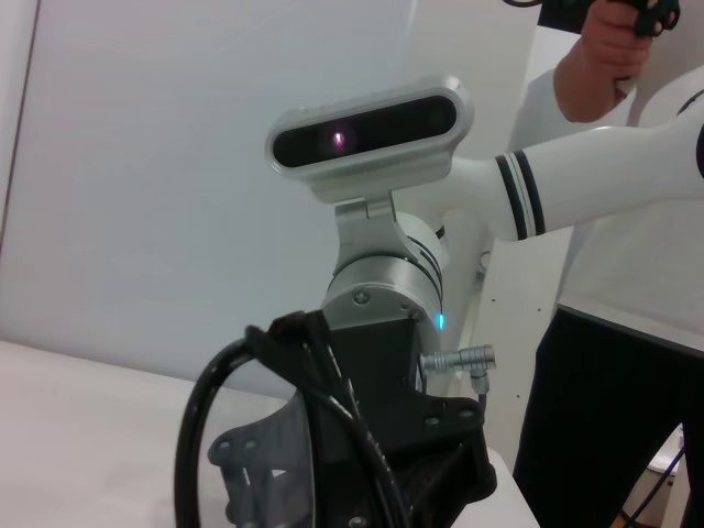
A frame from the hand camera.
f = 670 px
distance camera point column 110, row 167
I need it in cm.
about 74.5 cm
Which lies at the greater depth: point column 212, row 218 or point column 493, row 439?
point column 493, row 439
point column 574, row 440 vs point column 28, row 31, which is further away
point column 574, row 440
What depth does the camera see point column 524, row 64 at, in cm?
about 177.4 cm
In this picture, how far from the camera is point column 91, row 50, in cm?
about 72.3 cm
